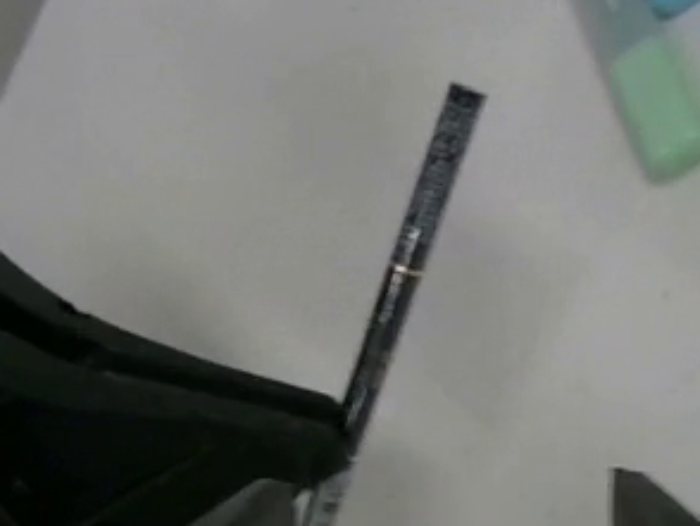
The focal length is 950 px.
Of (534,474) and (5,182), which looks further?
(5,182)

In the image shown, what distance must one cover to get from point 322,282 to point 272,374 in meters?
0.047

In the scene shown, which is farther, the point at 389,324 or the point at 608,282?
the point at 608,282

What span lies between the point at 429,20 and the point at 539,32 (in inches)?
2.21

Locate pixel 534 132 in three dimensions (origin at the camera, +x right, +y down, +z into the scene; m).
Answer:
(0.070, -0.049, 0.357)

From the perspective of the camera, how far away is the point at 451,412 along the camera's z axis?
13.89 inches

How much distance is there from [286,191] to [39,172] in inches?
8.08

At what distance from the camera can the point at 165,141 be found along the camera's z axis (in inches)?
19.94

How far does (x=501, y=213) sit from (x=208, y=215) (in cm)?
16.8

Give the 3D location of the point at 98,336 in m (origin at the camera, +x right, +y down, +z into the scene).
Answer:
(-0.065, 0.020, 0.256)

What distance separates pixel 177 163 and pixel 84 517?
27.7 cm

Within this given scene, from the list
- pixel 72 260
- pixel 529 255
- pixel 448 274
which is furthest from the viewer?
pixel 72 260

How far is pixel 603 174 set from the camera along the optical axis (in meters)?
0.333

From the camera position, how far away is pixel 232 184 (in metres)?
0.464

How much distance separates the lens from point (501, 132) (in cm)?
36.7

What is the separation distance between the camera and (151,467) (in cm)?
24.2

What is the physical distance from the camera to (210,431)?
0.242 m

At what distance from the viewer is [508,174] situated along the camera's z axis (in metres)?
0.360

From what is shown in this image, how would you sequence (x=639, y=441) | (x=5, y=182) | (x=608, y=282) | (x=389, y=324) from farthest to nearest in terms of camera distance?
(x=5, y=182), (x=608, y=282), (x=639, y=441), (x=389, y=324)

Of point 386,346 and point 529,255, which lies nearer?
point 386,346

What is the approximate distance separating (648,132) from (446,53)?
106mm

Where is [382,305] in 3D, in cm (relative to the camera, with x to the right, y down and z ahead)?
(0.9, 1.1, 24.7)

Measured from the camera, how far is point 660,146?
31.5 cm
